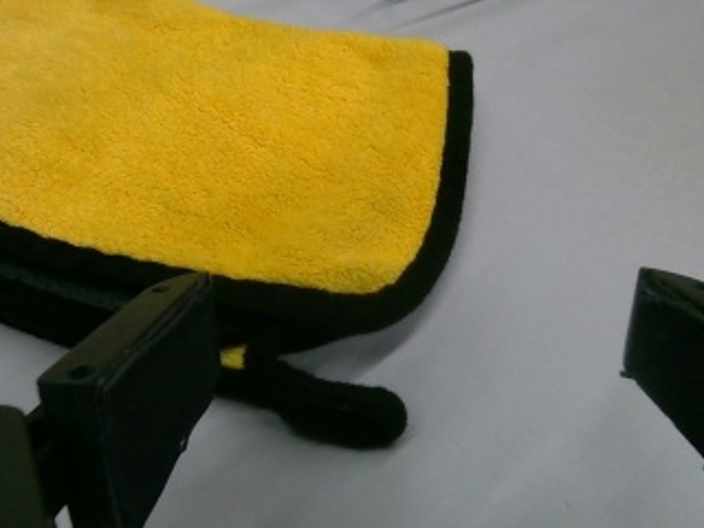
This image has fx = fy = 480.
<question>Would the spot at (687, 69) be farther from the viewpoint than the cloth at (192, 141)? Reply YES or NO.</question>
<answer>YES</answer>
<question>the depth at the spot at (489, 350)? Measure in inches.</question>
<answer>5.6 in or so.</answer>
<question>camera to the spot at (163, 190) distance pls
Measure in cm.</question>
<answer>Roughly 15.4 cm.</answer>
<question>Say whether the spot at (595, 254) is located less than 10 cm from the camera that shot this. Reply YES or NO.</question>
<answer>NO</answer>
